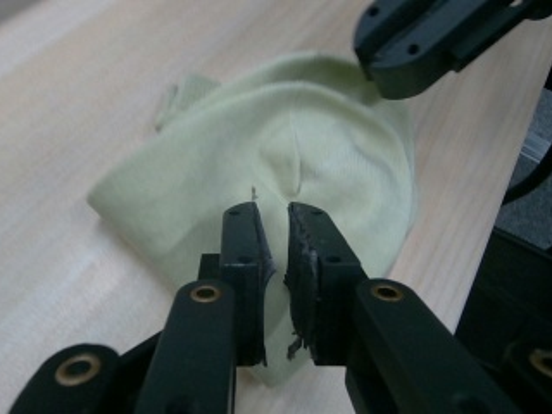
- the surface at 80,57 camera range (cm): 15
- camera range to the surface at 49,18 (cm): 16
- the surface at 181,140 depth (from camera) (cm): 11
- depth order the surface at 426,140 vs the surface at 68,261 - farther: surface at 426,140
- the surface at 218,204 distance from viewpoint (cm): 11
